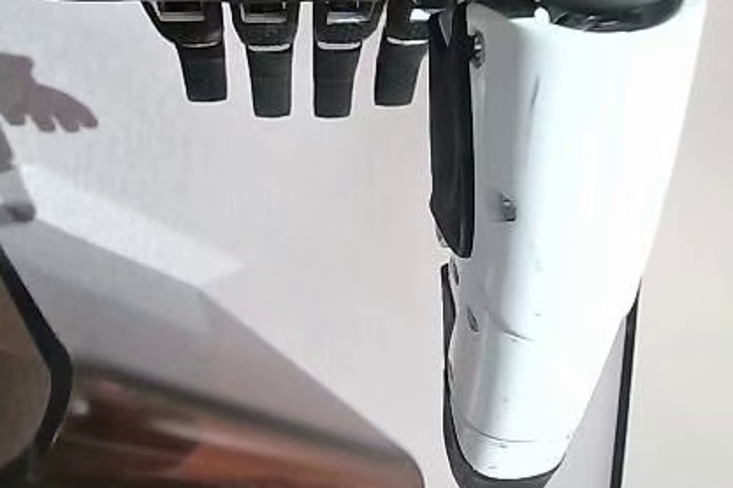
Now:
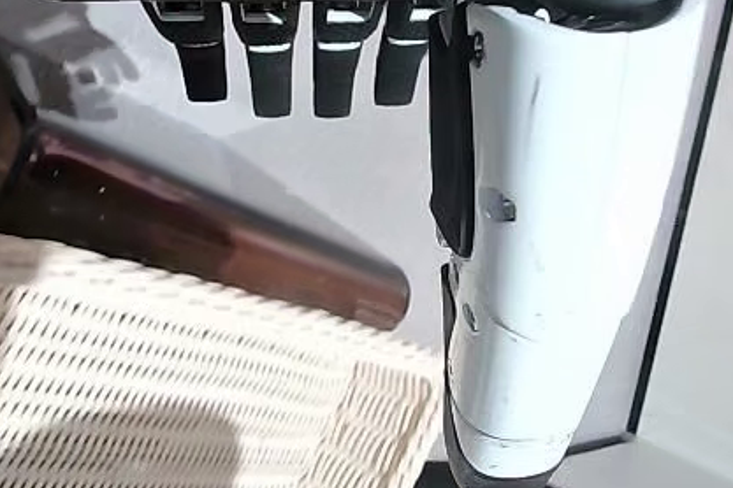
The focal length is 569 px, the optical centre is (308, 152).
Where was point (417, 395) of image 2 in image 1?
out of view
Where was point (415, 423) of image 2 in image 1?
out of view
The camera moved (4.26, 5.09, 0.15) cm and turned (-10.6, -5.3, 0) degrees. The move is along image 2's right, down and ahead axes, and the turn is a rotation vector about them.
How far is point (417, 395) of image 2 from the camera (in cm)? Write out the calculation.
Match in image 1: out of view, so can't triangulate
Depth ≈ 36.1 cm
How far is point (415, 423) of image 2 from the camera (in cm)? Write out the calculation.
Match in image 1: out of view, so can't triangulate
Depth ≈ 35.9 cm
